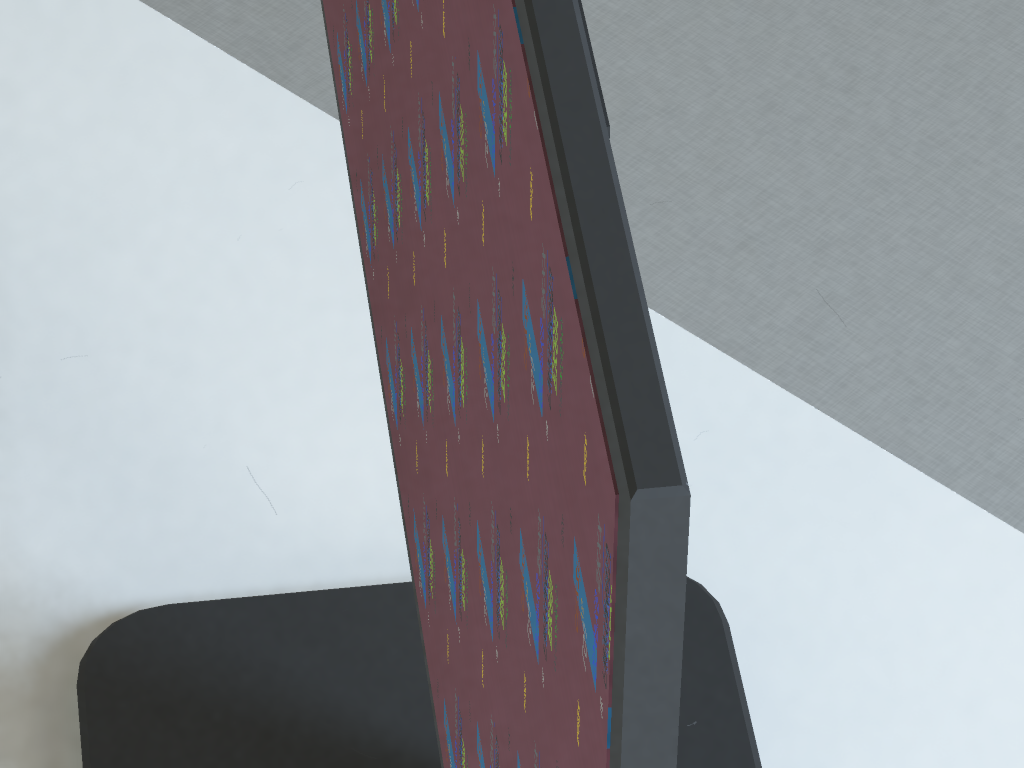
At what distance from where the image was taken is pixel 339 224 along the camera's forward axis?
1195 mm

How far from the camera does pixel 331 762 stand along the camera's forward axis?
1035 millimetres

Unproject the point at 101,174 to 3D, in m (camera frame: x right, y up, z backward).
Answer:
(-0.121, 0.062, -1.210)

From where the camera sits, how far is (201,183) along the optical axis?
120.7 cm

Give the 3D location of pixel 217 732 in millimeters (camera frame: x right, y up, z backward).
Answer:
(-75, -88, -1042)

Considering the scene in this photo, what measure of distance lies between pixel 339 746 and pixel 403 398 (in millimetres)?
143

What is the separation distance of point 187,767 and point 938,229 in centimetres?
153.8

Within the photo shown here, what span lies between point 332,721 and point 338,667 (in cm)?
1.8

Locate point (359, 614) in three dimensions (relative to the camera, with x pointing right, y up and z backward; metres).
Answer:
(-0.040, -0.060, -1.071)

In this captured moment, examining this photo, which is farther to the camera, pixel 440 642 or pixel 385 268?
pixel 385 268

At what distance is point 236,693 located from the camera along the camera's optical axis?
1.051 m

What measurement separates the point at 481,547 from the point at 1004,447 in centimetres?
165.0

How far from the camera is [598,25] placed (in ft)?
8.727

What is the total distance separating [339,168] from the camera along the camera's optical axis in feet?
3.978

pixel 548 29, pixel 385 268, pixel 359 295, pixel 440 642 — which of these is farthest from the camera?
pixel 359 295

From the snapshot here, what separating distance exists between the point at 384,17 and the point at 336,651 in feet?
0.760

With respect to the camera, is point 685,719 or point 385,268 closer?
point 385,268

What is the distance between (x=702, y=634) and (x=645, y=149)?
1521mm

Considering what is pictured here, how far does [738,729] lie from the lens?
104.4cm

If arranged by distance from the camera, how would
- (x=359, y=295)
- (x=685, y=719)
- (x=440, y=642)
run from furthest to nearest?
(x=359, y=295) > (x=685, y=719) > (x=440, y=642)

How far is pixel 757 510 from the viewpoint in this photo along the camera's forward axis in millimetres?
1113

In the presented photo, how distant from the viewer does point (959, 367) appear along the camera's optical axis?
243.4cm
